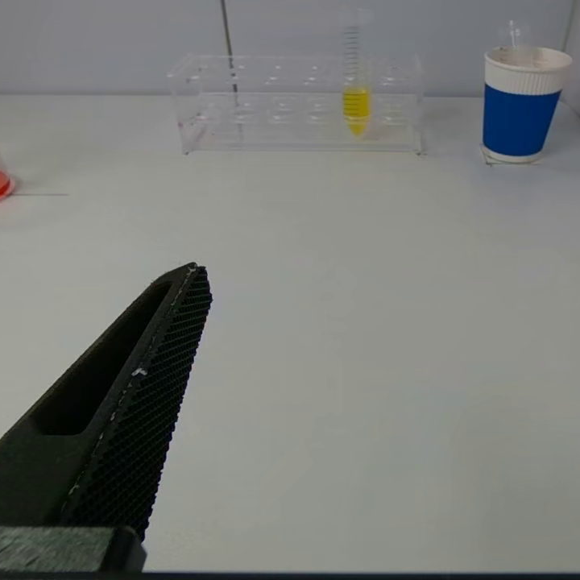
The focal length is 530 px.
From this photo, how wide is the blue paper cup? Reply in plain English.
Looks like 0.062 metres.
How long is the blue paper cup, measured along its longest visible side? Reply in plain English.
0.110 metres end to end.
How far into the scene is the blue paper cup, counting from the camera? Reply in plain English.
About 0.441 metres.
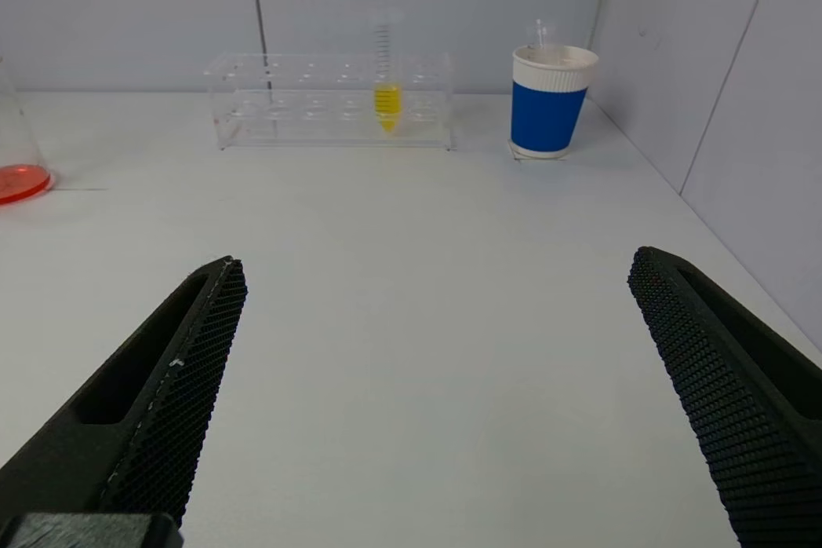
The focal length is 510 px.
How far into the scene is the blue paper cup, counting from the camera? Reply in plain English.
About 0.441 metres.
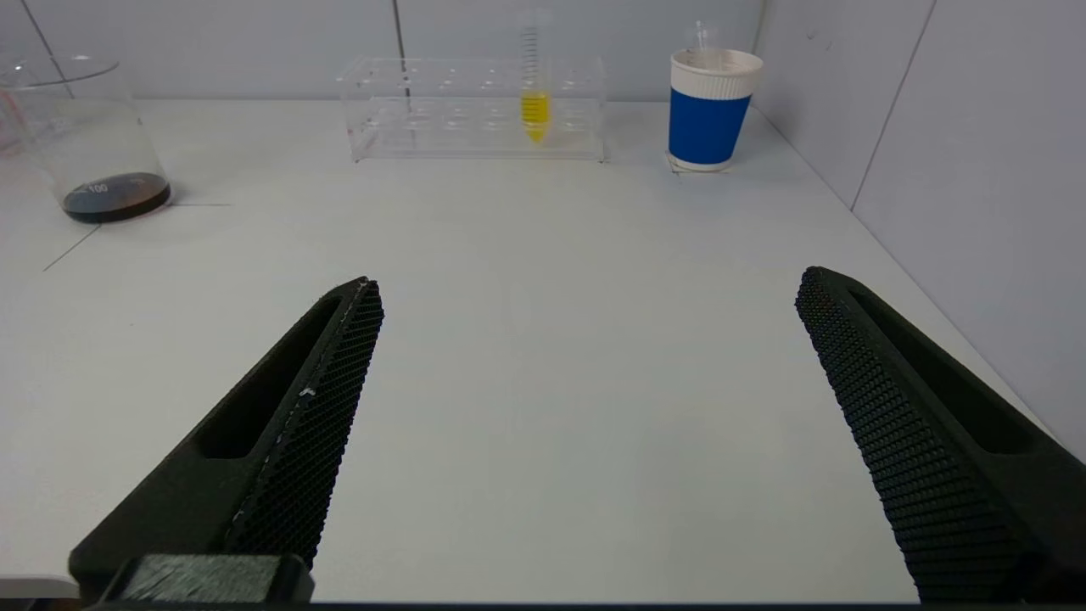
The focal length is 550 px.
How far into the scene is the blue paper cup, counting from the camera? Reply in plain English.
About 0.441 metres.
